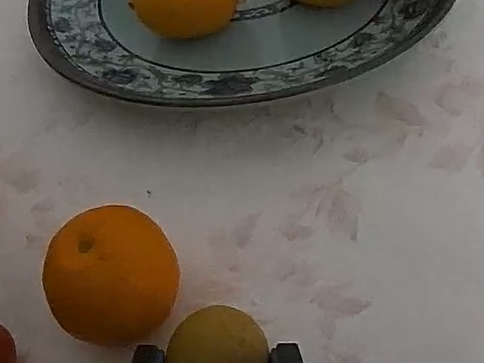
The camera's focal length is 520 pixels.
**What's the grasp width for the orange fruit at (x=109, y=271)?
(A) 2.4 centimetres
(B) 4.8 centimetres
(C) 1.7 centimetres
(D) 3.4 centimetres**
D

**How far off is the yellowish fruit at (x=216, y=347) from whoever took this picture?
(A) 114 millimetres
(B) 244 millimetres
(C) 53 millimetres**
A

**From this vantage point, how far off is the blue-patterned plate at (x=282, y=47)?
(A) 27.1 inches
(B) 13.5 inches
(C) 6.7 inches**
C

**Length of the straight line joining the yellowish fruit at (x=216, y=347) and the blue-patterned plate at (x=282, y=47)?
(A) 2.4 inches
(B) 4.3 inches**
B

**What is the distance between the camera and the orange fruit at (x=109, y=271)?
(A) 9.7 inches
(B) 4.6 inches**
B

